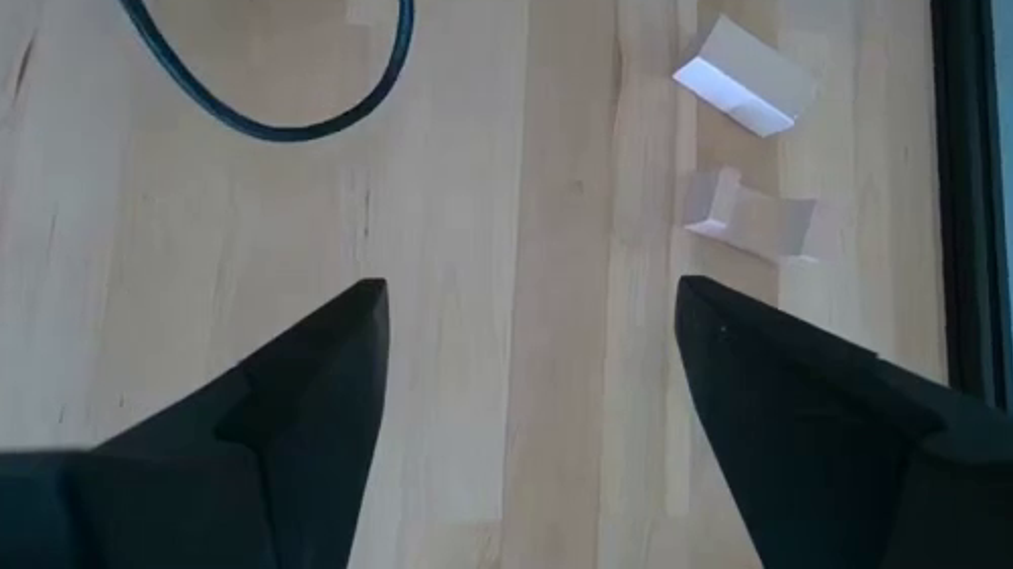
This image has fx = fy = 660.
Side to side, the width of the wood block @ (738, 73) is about 3.8 cm.
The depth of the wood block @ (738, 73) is 32.7 cm.
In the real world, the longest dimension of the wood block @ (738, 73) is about 6.3 cm.
